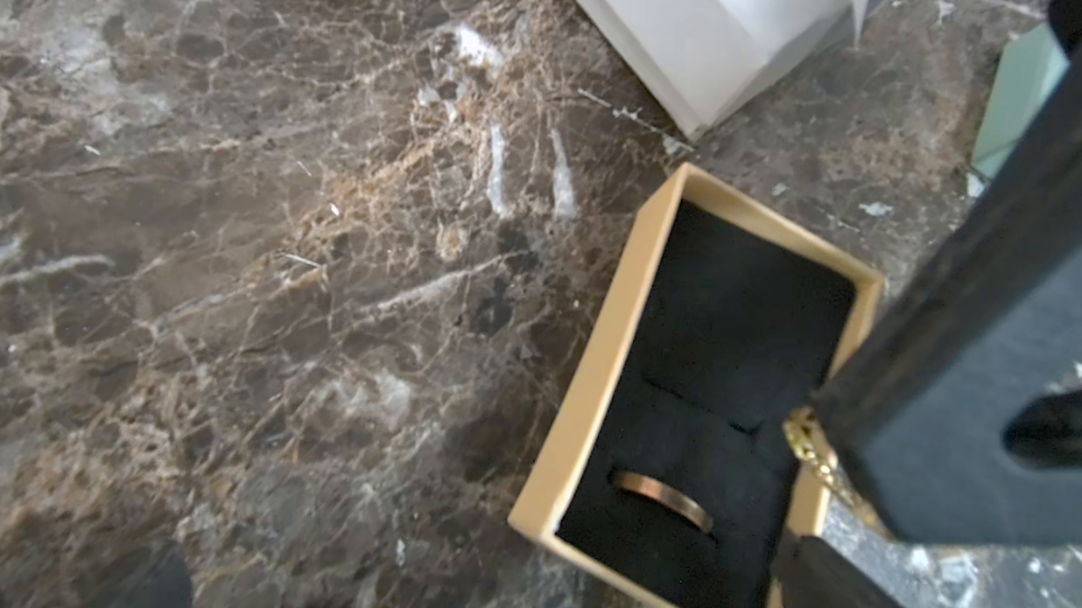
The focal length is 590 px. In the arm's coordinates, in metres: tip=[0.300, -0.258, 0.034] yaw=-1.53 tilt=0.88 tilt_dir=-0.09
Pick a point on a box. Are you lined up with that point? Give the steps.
Box: at (609, 352)
Going straight down, the gripper lands at: (462, 555)
Error right in the picture ≈ 0.025 m
Error up in the picture ≈ 0.034 m
Picture right, in the arm's axes = (cos(yaw), sin(yaw)) = (cos(-1.53), sin(-1.53)) = (0.041, -0.999)
Picture up, in the arm's axes = (-sin(yaw), cos(yaw)) = (0.999, 0.041)
Move = error right · picture right + error up · picture up = 0.025 · (0.041, -0.999) + 0.034 · (0.999, 0.041) = (0.035, -0.024) m
Target = tip + move = (0.300, -0.258) + (0.035, -0.024) = (0.335, -0.282) m
Length of the move = √(0.035² + (-0.024)²) = 0.042 m
Lined up (within 0.02 m)? 0.042 ≥ 0.02, so no
